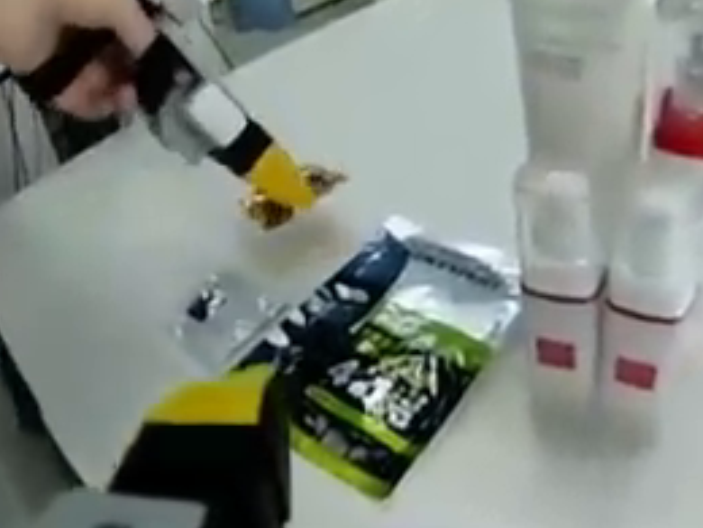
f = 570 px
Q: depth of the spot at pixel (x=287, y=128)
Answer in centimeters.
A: about 51.9 centimeters
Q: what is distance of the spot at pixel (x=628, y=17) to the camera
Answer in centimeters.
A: about 15.2 centimeters
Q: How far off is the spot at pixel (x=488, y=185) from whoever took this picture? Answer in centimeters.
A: about 37.8 centimeters
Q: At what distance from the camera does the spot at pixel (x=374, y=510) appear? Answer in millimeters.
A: about 220 millimeters
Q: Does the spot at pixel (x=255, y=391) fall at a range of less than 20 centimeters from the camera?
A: yes
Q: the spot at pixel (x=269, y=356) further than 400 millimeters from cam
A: no
